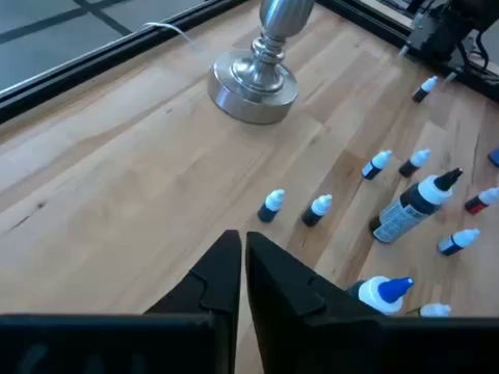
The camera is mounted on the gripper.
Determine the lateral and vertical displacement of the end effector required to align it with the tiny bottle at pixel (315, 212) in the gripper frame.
The sideways and vertical offset from the gripper's axis to the tiny bottle at pixel (315, 212) is 97 mm to the right and 95 mm down.
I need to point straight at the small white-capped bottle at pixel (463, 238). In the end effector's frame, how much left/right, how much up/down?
The alignment correction needed for the small white-capped bottle at pixel (463, 238) in gripper coordinates is 277 mm to the right and 132 mm down.
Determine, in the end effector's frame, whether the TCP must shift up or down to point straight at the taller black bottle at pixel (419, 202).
To aim directly at the taller black bottle at pixel (419, 202), the end effector must shift, in its own frame, down.
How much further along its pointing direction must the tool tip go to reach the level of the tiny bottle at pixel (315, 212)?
The axial distance from the jaws to the tiny bottle at pixel (315, 212) is 244 mm.
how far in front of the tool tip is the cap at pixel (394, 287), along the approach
The fingertips would draw level with the cap at pixel (394, 287) after a forward move of 101 mm.
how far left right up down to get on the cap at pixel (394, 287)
The end effector points straight at the cap at pixel (394, 287) after shifting 113 mm to the right and 89 mm down.
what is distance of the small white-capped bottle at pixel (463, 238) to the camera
The scene depth at the small white-capped bottle at pixel (463, 238) is 390 mm.
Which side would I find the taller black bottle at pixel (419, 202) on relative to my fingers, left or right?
Relative to the gripper, the taller black bottle at pixel (419, 202) is on the right.
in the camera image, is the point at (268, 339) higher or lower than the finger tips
In the camera image, the point at (268, 339) appears lower than the finger tips.
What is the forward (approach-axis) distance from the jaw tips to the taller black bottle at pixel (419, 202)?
The gripper's remaining advance to be level with the taller black bottle at pixel (419, 202) is 223 mm.
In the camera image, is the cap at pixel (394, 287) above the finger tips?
No.
